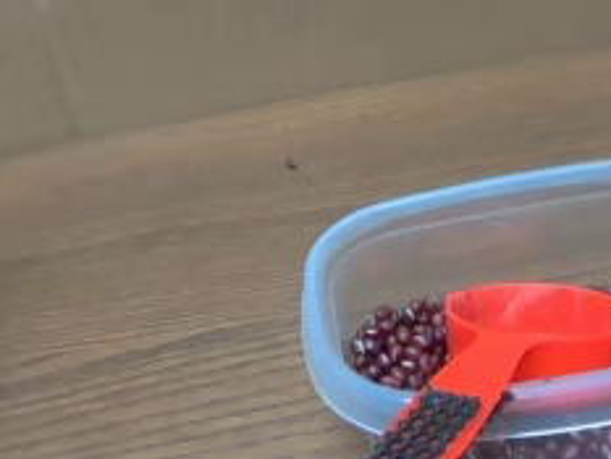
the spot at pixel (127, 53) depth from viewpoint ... 610 millimeters.
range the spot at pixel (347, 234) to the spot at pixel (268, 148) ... 246 millimeters.
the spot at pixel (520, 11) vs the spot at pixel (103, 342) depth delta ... 180 millimeters.
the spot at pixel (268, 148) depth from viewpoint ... 568 millimeters.
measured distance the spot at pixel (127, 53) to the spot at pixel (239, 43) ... 83 millimeters.
